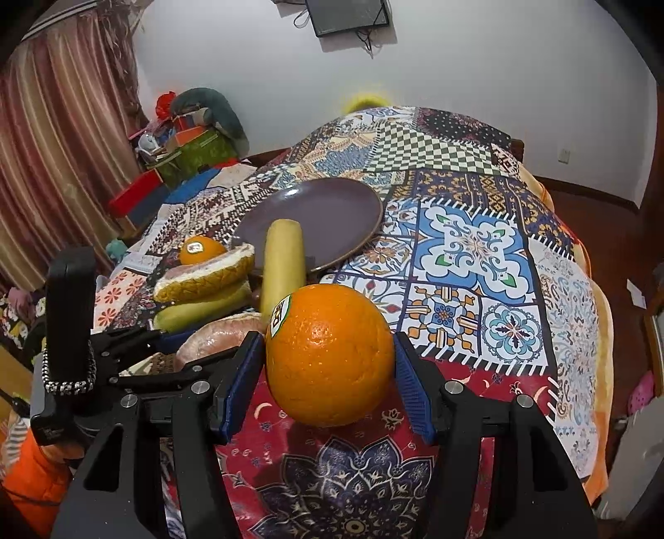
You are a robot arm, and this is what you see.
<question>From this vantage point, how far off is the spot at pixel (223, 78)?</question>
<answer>124.0 cm</answer>
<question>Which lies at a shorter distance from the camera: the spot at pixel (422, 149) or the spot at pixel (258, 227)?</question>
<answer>the spot at pixel (258, 227)</answer>
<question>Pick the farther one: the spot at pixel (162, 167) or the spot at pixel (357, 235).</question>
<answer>the spot at pixel (162, 167)</answer>
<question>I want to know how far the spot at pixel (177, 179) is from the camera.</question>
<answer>144.5 cm</answer>
